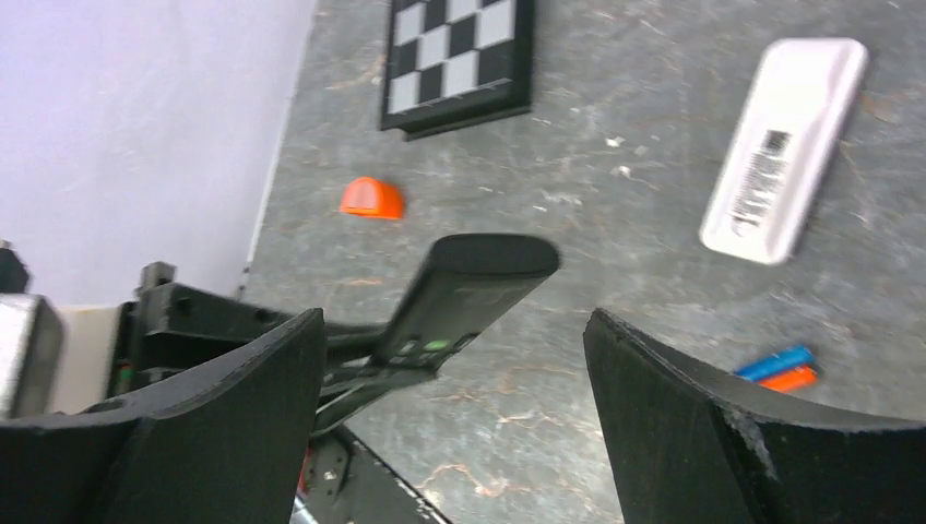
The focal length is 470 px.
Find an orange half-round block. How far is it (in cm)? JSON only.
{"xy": [371, 199], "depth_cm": 48.5}
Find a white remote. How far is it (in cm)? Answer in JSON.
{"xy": [811, 68], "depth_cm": 26.7}
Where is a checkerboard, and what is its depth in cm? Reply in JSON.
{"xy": [461, 43], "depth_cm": 41.9}
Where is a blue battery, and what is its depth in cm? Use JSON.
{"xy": [795, 355], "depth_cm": 26.5}
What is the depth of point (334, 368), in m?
0.208
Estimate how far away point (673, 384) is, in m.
0.089
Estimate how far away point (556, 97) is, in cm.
39.4
